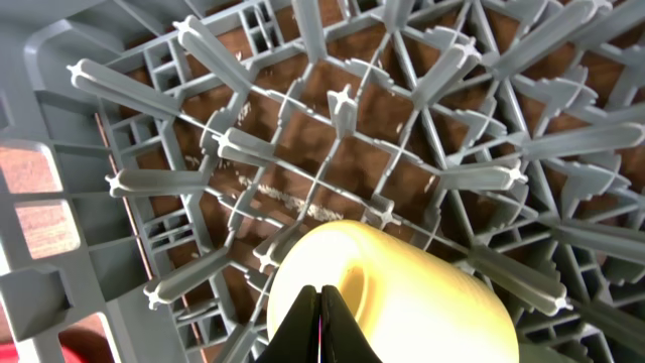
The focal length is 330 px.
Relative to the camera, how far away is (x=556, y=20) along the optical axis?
148mm

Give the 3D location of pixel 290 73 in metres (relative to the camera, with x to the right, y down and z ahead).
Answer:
(-0.020, -0.074, 0.224)

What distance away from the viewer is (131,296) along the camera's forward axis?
192 mm

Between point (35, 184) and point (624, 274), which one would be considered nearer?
point (624, 274)

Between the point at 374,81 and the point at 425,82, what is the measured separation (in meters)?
0.037

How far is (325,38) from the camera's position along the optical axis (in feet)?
0.699

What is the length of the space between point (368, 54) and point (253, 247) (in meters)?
0.153

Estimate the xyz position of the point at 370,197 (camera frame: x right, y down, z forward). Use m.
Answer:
(0.034, 0.011, 0.219)

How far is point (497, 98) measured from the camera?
20.6cm

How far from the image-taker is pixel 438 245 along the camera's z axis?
0.212 meters

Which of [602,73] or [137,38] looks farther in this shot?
[137,38]

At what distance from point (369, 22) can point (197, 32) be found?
110 millimetres

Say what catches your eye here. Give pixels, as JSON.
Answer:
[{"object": "grey dishwasher rack", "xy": [150, 182]}, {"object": "yellow cup", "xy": [403, 292]}]

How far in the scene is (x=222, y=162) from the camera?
230 mm

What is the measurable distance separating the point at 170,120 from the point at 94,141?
0.047 metres

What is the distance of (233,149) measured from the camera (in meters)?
0.191

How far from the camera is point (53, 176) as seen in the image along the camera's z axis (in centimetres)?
17.0
